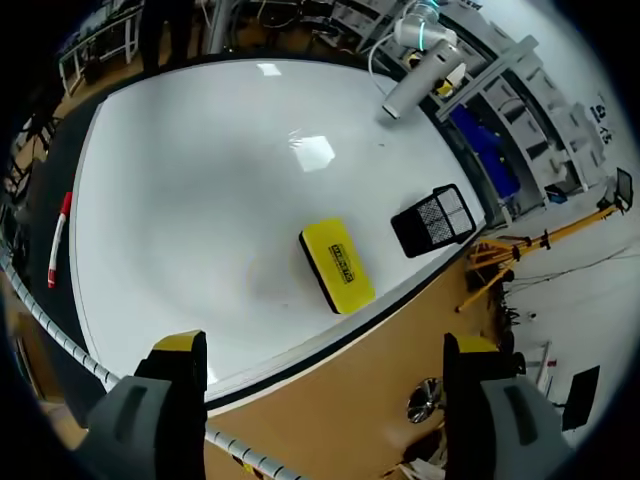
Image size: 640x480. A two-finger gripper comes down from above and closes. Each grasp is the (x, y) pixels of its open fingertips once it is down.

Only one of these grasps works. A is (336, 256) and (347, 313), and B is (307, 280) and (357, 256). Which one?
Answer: B

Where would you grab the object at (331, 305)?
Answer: [[308, 294], [365, 263]]

